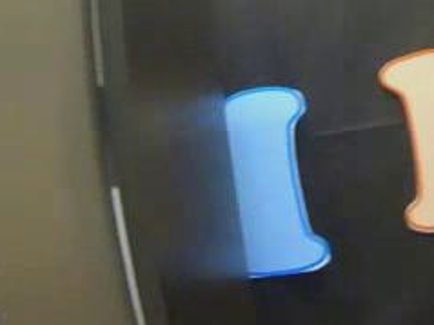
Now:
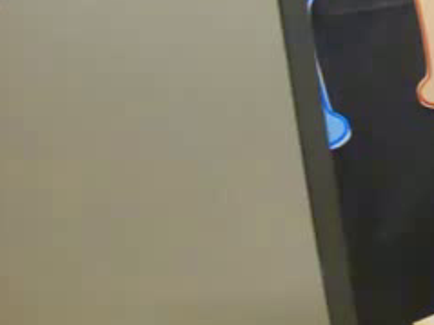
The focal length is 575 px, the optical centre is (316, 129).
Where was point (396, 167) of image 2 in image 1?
[378, 291]
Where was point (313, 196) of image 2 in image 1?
out of view
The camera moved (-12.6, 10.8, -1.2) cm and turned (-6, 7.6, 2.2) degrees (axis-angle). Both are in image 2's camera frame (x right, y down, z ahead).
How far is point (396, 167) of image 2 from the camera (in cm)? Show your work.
Match in image 1: (378, 291)
Lens distortion: too large to triangulate
Depth by eye ≈ 82.0 cm
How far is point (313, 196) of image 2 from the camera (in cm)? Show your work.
Match in image 1: out of view, so can't triangulate
Depth by eye ≈ 31.6 cm
